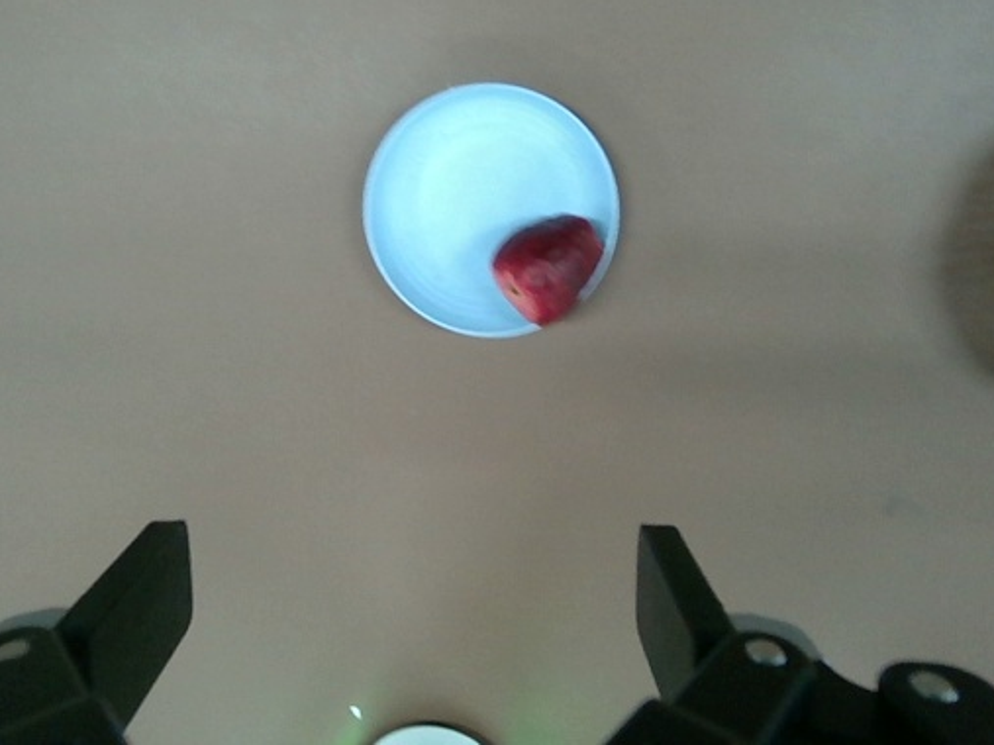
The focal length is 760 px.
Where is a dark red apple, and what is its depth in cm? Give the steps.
Position in the image: (544, 265)
Edge pixels: (510, 298), (593, 229)
Size in pixels = √((593 − 510)² + (298 − 229)²) = 108 px
Actual size ≈ 8.5 cm
Distance = focal length × actual size ÷ size in pixels = 760 × 8.5 ÷ 108 = 59.8 cm
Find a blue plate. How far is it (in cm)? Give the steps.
Position in the image: (483, 161)
Edge pixels: (363, 210), (618, 210)
Size in pixels = 618 − 363 = 255 px
Actual size ≈ 20.1 cm
Distance = focal length × actual size ÷ size in pixels = 760 × 20.1 ÷ 255 = 59.9 cm
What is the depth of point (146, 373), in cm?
66.9
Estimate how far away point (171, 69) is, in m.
0.620
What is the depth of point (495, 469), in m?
0.656
